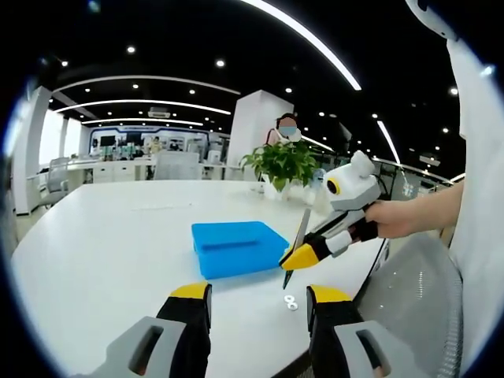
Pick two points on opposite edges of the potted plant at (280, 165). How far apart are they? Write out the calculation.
Actual size ≈ 24.1 cm
Endpoints: (266, 144), (293, 184)
Size in the image = √((293 − 266)² + (184 − 144)²) = 48 px
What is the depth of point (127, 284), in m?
0.179
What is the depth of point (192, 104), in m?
3.748
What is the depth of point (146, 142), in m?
3.763
